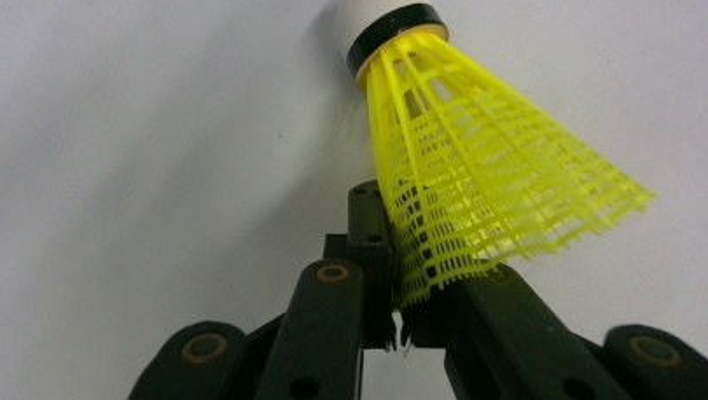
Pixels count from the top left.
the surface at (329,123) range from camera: 11.3 cm
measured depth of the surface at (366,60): 8.3 cm
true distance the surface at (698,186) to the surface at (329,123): 12.6 cm
